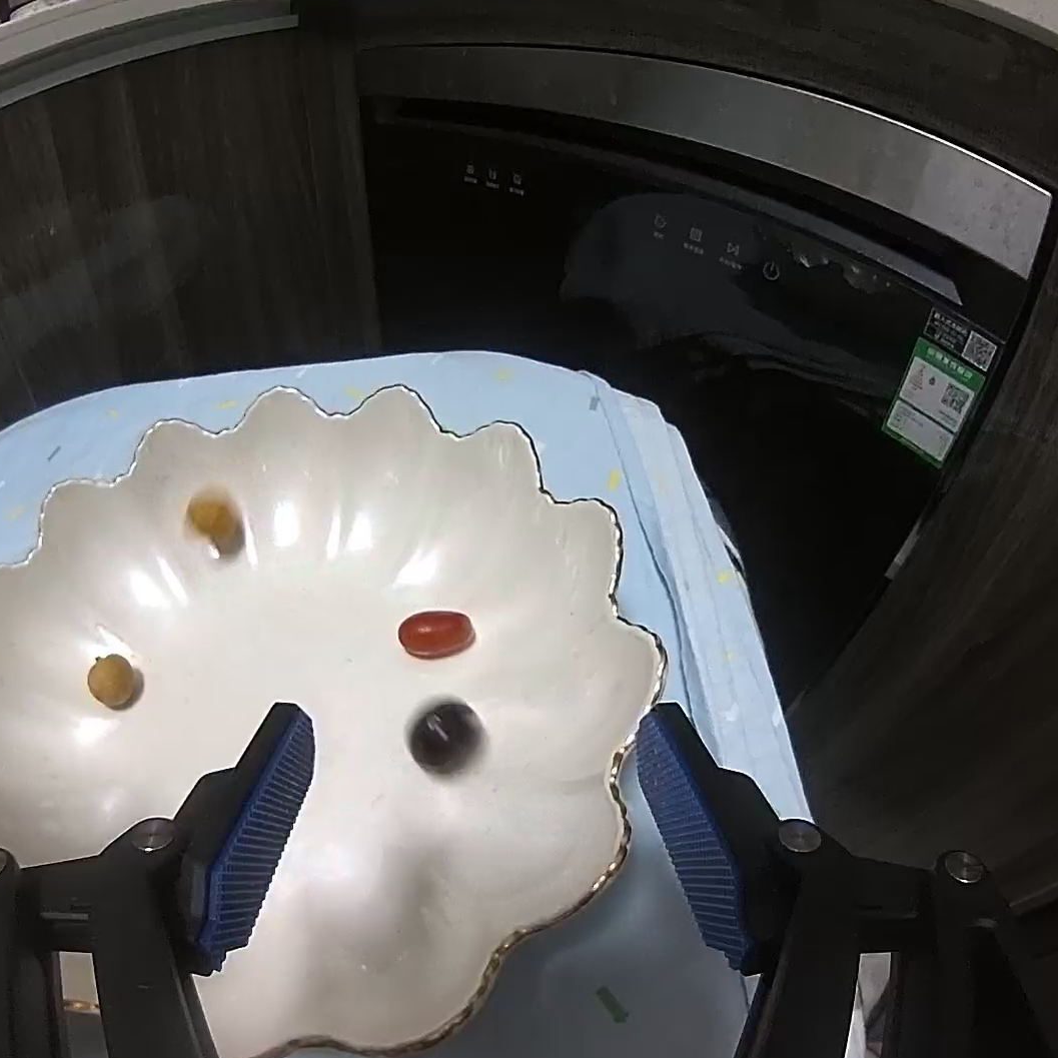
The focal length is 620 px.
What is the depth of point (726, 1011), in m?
0.154
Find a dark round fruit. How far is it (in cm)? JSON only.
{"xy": [445, 739], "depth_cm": 22.2}
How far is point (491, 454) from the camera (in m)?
0.264
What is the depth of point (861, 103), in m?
0.206
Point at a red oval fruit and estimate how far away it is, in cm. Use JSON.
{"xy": [432, 634], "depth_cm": 24.9}
